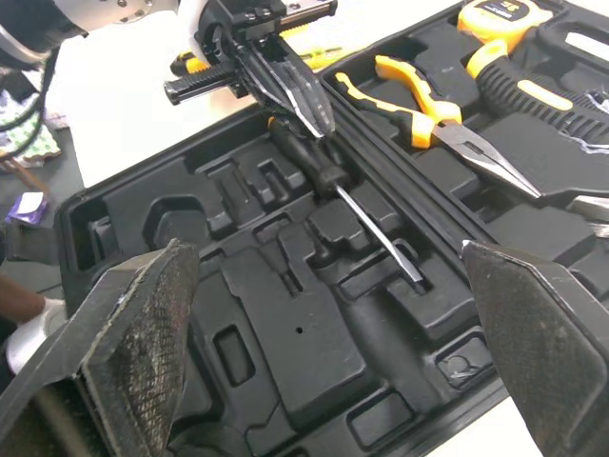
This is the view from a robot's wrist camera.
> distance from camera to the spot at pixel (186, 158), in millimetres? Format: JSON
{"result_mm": 261}
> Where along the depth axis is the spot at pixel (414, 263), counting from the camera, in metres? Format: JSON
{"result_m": 0.190}
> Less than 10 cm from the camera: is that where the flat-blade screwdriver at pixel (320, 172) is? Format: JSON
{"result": false}
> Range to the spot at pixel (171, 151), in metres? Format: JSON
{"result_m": 0.260}
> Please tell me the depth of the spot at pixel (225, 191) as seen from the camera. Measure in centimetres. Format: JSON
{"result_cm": 24.5}
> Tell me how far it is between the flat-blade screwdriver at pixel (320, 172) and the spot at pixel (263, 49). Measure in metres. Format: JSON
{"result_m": 0.088}
